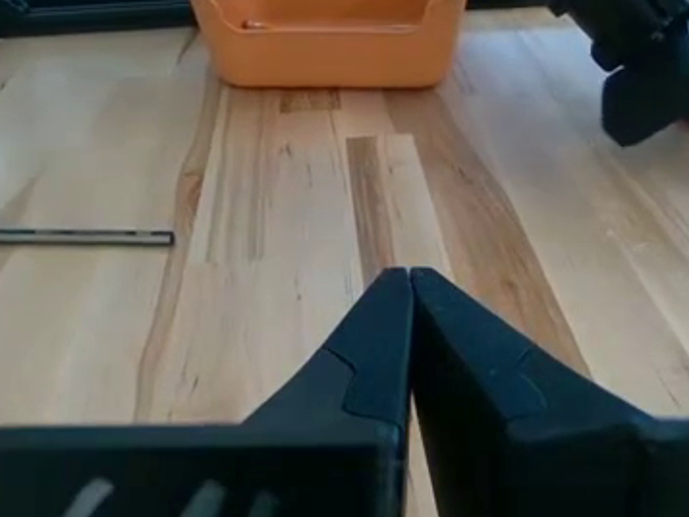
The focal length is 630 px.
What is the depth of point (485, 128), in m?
0.418
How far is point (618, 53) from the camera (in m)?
0.396
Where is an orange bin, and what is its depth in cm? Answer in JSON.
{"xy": [329, 10], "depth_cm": 56.2}
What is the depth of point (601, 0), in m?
0.374
